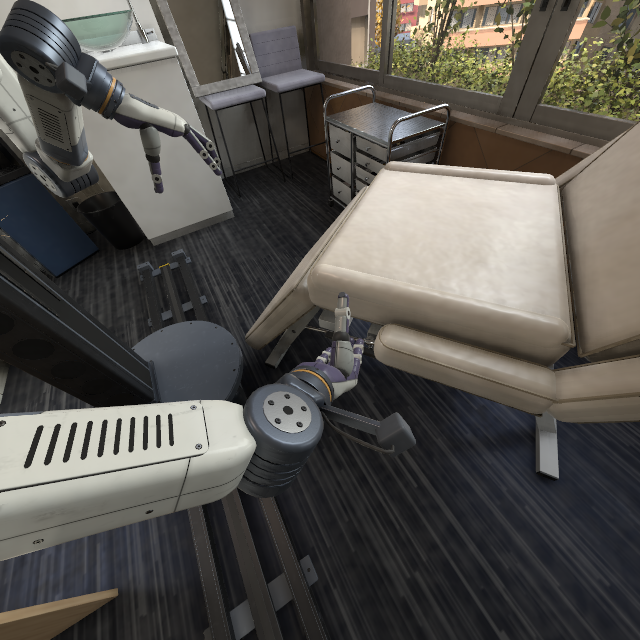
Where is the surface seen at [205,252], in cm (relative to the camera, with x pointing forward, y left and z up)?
(176.8, 74.7, 44.0)

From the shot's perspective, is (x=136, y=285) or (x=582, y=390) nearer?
(x=582, y=390)

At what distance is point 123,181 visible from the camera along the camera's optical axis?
5.018 feet

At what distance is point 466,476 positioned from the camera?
0.86 m

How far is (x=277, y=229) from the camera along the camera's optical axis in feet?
6.09

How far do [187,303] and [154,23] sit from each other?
1678 millimetres

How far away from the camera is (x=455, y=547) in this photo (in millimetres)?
760

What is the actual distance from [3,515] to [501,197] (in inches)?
37.62

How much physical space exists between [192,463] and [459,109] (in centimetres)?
176.8

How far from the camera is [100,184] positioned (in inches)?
76.61

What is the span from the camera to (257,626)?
684mm

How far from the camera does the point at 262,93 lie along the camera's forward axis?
1.82 metres

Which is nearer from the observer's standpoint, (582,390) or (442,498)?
(582,390)

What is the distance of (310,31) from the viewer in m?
2.06

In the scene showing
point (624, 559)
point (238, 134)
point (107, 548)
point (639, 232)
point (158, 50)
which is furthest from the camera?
point (238, 134)

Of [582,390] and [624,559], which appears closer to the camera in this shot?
[582,390]

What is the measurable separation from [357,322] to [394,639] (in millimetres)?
994

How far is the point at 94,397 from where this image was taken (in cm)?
70.8

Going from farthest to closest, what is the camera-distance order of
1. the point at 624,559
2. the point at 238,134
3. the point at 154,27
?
the point at 238,134, the point at 154,27, the point at 624,559

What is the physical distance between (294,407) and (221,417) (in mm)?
59

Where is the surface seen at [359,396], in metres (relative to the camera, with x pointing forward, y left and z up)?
(1.061, -0.155, -0.300)

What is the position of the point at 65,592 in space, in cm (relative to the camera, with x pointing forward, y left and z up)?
(78.0, 73.3, -78.4)

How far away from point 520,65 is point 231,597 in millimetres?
2056
